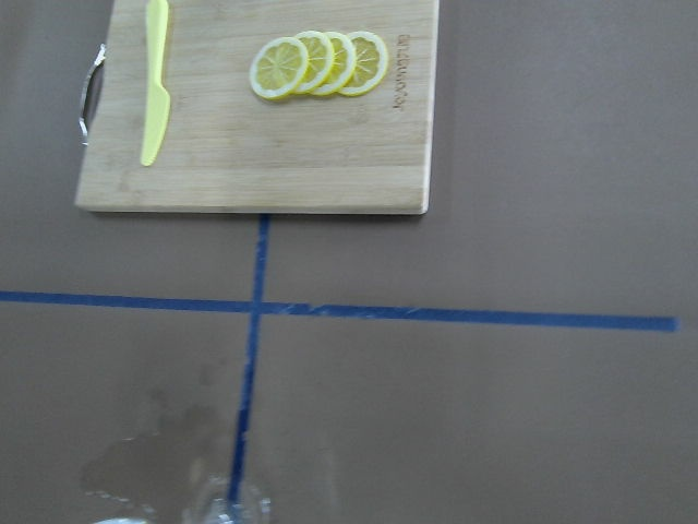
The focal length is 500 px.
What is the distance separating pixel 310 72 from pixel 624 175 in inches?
10.61

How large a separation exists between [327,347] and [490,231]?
0.16 metres

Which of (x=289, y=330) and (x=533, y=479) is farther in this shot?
(x=289, y=330)

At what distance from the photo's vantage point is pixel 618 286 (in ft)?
1.23

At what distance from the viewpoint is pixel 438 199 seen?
418mm

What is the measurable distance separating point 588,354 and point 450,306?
10.5 centimetres

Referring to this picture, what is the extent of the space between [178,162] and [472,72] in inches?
10.79

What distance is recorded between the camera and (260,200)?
0.44 metres

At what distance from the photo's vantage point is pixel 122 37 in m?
0.51

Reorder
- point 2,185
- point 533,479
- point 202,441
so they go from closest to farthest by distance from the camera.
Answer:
point 533,479 < point 202,441 < point 2,185

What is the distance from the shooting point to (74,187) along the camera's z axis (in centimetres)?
50.3

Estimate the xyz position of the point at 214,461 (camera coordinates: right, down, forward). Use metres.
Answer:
(-0.112, 0.166, 0.417)

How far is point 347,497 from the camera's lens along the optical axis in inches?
15.30

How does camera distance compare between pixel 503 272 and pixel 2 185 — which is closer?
pixel 503 272

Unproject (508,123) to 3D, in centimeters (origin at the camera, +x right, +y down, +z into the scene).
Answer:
(13.1, -11.3, 41.7)

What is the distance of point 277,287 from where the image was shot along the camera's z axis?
43.5 centimetres

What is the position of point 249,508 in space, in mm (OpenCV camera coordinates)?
(-81, 198, 403)

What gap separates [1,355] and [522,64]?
54.8 centimetres

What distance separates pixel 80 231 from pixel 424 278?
33.7 cm

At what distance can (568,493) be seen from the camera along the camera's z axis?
1.168 feet

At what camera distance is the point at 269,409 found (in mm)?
415

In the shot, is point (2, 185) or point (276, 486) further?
point (2, 185)

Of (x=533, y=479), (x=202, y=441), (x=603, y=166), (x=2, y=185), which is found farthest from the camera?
(x=2, y=185)
